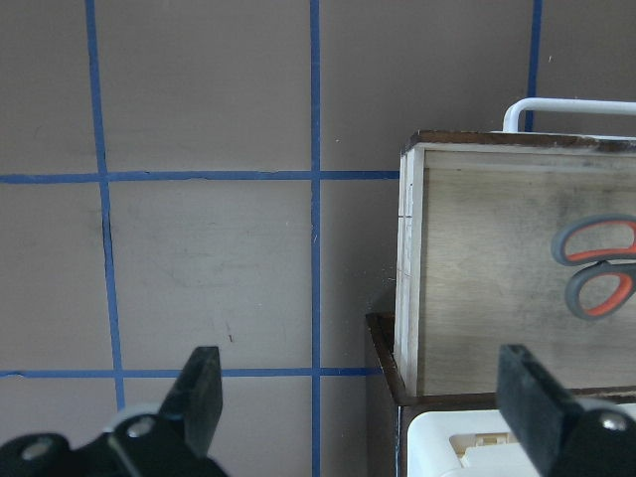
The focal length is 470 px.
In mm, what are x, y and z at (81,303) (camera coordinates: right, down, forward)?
(-285, 77, 543)

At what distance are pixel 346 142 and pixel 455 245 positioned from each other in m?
0.178

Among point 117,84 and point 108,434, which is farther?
point 117,84

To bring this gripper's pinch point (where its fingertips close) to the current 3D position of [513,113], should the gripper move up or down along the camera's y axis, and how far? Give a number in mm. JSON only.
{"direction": "up", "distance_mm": 140}

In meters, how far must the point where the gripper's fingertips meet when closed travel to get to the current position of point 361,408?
0.446

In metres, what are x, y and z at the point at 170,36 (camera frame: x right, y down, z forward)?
(-0.167, -0.217, 0.499)

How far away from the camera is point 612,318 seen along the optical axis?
16.80 inches

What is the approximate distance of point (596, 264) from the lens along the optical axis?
0.425 metres

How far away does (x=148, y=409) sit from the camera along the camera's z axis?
56.6 centimetres

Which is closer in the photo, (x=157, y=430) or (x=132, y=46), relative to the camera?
(x=157, y=430)

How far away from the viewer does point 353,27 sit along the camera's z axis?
0.502m

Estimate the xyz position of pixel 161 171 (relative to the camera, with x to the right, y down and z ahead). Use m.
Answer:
(-0.184, -0.074, 0.521)

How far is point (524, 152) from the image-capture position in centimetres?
36.6

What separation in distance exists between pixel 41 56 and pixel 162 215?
21.2cm

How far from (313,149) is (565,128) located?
0.286 metres

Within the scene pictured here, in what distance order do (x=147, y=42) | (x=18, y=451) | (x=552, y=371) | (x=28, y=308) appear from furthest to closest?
(x=28, y=308)
(x=147, y=42)
(x=552, y=371)
(x=18, y=451)

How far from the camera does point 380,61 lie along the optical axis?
1.665 ft

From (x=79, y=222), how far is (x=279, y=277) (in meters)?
0.237

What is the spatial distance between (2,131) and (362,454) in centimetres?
56.4

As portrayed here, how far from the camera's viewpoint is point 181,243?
534 millimetres

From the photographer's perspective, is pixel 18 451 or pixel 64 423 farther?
pixel 64 423

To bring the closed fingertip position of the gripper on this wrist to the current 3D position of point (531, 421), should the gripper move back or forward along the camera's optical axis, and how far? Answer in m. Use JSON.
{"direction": "back", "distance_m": 0.040}

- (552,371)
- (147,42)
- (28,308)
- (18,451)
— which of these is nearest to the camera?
(18,451)

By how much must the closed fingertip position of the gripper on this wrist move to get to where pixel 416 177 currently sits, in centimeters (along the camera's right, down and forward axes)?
(6.2, -8.7, 21.5)

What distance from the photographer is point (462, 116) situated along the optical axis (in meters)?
0.519

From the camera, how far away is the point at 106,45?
49.9cm

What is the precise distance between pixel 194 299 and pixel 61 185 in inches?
7.72
